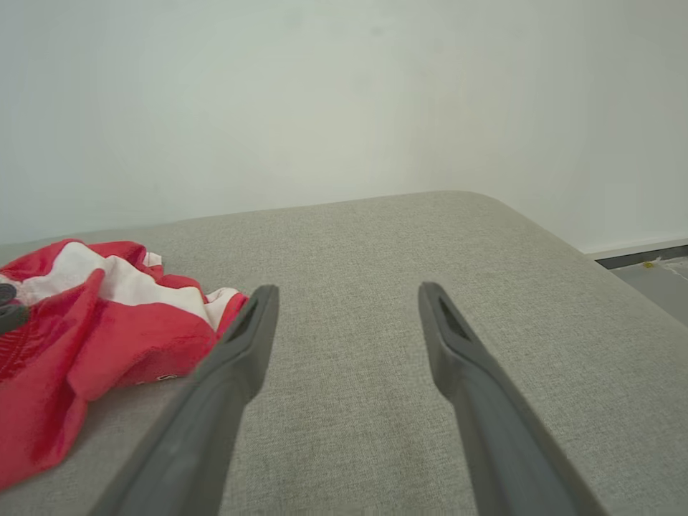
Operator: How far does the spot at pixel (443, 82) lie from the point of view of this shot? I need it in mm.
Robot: 597 mm.
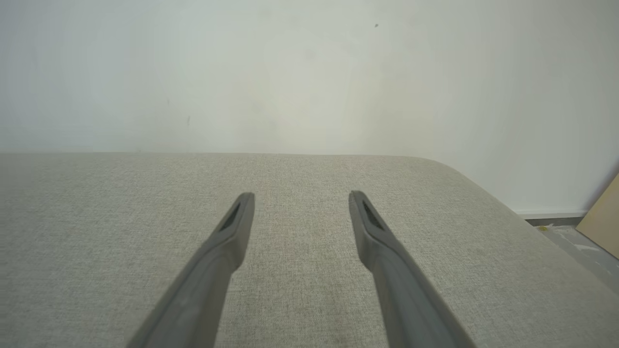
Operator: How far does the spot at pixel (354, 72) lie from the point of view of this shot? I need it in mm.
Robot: 487 mm.
